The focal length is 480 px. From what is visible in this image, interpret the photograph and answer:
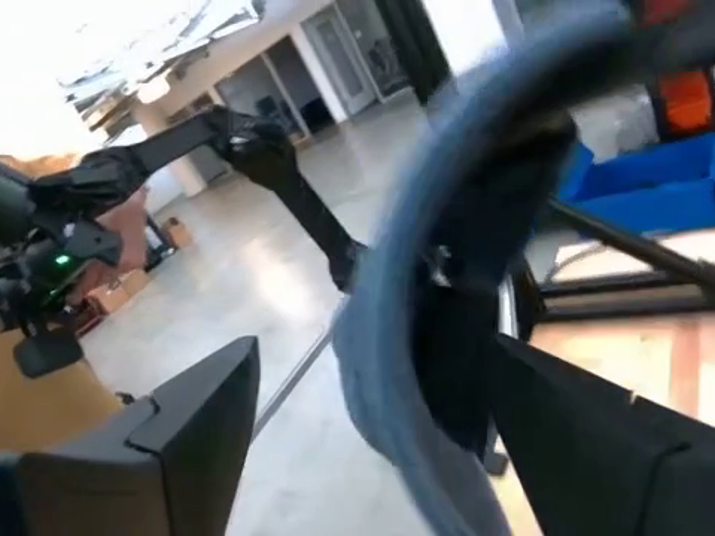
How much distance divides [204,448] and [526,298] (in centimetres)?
66.0

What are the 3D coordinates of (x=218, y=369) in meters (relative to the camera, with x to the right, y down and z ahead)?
(-0.024, 0.018, 0.082)

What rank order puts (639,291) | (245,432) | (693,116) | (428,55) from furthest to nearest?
1. (693,116)
2. (639,291)
3. (428,55)
4. (245,432)

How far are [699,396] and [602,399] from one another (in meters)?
0.52

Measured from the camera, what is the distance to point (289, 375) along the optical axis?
8.442ft

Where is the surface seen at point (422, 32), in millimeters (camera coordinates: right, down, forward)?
(70, -260, 534)

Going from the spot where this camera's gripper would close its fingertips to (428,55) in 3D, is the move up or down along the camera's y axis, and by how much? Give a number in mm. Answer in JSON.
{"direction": "up", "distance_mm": 256}

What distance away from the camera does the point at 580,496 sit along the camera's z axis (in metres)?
0.07

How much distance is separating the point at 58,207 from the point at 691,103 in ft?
8.34

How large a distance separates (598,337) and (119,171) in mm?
586

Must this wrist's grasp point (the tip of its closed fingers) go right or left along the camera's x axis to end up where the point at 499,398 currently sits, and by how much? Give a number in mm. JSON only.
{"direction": "right", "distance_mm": 26}

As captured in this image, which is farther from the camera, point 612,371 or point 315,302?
point 315,302

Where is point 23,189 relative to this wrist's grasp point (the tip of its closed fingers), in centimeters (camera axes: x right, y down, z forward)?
(-30.5, -9.0, 30.1)

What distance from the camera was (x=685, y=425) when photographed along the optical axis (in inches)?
2.64

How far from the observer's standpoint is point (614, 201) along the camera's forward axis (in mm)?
2093

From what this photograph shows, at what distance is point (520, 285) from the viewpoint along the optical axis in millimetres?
669

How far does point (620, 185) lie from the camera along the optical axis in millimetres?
2324

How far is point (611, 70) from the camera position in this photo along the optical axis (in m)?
0.12

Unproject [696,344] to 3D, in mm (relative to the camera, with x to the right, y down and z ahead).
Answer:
(365, 83, 542)

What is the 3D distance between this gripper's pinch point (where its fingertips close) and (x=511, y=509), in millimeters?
455

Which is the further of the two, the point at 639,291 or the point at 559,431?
the point at 639,291

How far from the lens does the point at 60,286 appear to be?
0.44 metres

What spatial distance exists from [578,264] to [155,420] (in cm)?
76.4

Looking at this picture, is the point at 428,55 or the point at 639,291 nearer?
the point at 428,55

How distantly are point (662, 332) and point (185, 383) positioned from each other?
2.065ft

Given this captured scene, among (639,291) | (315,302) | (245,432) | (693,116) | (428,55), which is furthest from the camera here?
(315,302)

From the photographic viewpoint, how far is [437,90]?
1.828 feet
